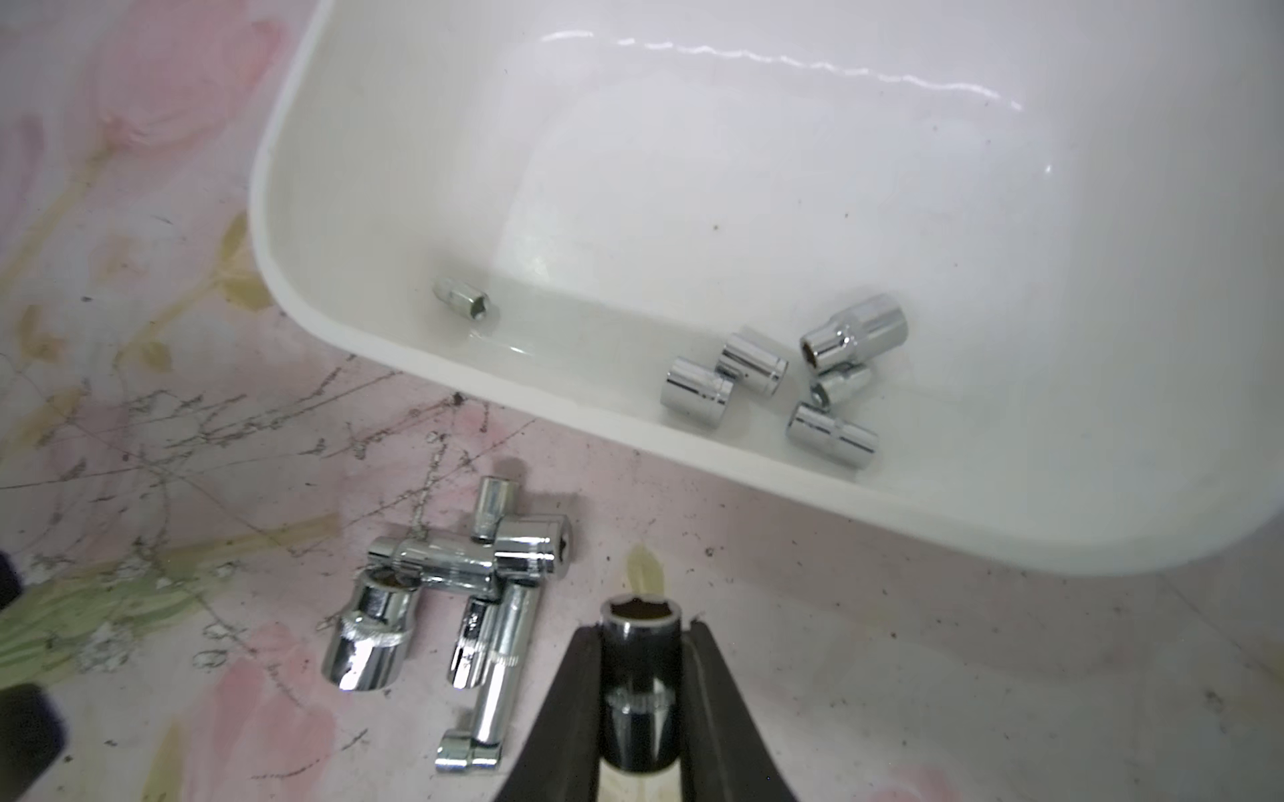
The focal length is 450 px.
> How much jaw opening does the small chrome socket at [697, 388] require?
2.2 cm
